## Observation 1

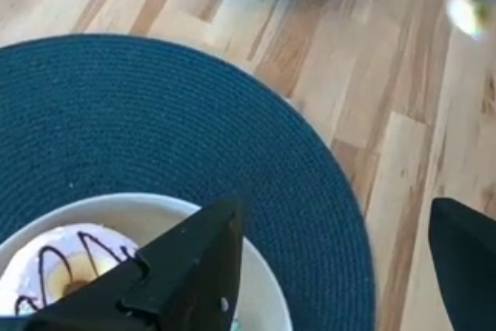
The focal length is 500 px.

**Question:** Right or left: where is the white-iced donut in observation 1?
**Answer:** Left.

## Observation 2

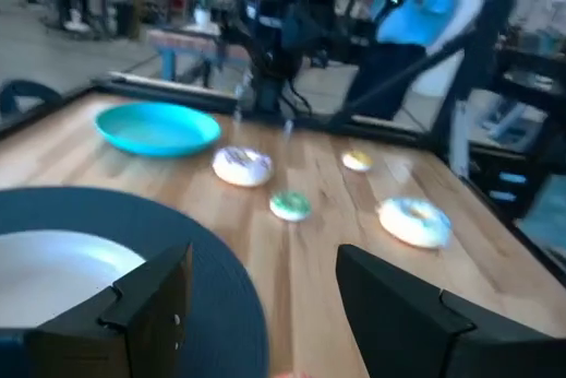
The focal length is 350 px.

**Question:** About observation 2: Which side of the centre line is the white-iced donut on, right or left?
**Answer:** Right.

